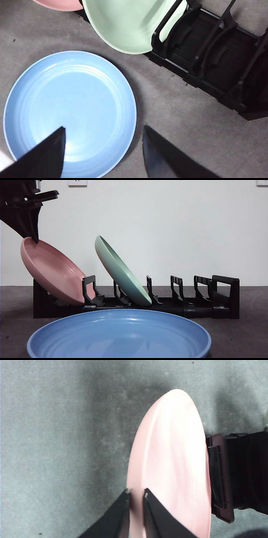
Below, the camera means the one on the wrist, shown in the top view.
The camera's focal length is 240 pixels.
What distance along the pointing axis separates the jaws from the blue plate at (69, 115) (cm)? About 22.2 cm along the axis.
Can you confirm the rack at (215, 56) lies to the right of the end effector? Yes.
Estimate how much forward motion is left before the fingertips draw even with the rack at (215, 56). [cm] Estimated 24.4 cm.
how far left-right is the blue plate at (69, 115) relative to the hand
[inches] Maybe 2.1 in to the left.
